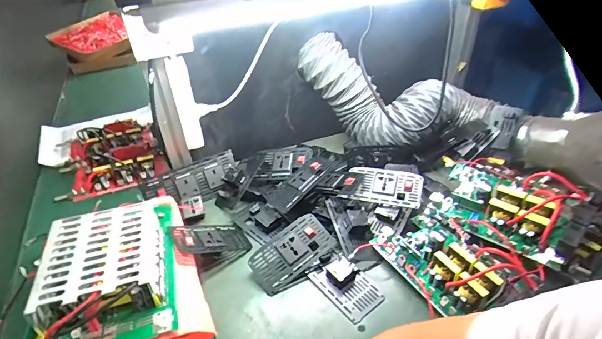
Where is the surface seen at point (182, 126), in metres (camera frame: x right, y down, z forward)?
(-0.223, -0.081, 0.681)

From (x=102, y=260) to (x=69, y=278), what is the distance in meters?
0.041

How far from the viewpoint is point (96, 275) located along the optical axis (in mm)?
462

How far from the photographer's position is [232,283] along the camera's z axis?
1.889 feet

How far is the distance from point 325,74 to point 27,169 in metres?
0.704

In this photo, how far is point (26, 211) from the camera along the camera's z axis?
72.4cm

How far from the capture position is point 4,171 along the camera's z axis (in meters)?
0.823

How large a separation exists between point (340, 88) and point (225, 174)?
11.85 inches

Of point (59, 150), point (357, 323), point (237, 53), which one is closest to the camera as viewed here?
point (357, 323)

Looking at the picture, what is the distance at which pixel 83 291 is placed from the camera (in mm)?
442

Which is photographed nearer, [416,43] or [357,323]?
[357,323]

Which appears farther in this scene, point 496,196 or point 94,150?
point 94,150

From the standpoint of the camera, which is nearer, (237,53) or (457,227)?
(457,227)

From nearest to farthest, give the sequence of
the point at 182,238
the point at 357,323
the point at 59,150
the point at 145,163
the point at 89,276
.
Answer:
the point at 89,276 < the point at 357,323 < the point at 182,238 < the point at 145,163 < the point at 59,150

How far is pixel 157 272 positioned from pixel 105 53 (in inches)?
43.69

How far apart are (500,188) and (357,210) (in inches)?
9.43

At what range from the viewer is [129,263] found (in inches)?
18.73

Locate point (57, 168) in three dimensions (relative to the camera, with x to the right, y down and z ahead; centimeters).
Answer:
(-55.5, -0.3, 82.2)

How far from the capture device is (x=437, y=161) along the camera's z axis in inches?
30.00

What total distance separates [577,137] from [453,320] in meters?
0.475

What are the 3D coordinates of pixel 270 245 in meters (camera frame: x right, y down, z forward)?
(-0.050, 0.125, 0.592)

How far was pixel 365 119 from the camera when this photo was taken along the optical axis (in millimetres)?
771

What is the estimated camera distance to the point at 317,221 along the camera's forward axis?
1.999 ft
